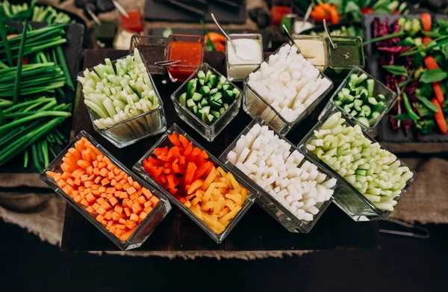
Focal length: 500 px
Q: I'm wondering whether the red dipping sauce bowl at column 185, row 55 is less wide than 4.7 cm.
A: no
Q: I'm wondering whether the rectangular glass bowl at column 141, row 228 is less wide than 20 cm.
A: yes
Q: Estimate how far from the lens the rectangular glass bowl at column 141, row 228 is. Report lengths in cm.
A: 68.9 cm
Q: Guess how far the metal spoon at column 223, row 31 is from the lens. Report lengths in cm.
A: 78.9 cm
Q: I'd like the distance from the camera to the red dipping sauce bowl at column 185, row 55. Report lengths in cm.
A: 83.0 cm
